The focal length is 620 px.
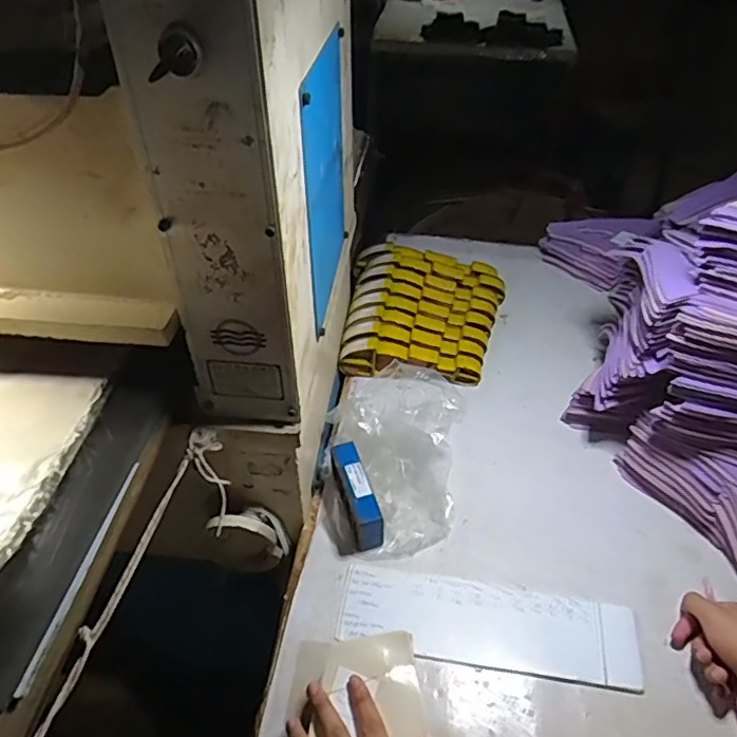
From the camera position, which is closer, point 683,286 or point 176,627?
point 683,286

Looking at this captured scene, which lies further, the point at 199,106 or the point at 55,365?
the point at 55,365

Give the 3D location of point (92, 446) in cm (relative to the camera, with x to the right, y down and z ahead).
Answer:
(-25.7, 7.2, 57.3)

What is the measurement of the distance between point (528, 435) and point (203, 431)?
473 mm

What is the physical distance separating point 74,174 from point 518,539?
0.63 meters

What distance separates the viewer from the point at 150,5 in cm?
39.8

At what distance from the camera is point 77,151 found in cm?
50.1

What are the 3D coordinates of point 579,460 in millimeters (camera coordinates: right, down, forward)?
(294, 129, 860)

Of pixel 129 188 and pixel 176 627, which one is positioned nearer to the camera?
pixel 129 188

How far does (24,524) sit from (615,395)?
67.3 cm

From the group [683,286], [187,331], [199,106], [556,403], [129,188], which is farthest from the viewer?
[556,403]

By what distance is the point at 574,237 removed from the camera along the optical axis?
1.16 meters

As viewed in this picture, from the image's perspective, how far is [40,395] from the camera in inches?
24.00

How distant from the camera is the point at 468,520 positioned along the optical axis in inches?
30.85

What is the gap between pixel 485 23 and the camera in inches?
93.00

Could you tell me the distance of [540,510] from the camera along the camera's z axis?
804mm

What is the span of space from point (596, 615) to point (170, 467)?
493 mm

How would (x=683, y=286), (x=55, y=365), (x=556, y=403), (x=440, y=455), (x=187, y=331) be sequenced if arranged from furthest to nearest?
1. (x=556, y=403)
2. (x=440, y=455)
3. (x=683, y=286)
4. (x=55, y=365)
5. (x=187, y=331)

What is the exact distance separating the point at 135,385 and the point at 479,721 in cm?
48.6

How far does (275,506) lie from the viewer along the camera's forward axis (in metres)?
0.76

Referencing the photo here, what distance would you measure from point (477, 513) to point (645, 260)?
1.254ft

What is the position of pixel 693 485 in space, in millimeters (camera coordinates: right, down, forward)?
(399, 143, 757)

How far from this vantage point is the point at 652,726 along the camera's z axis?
0.61 m
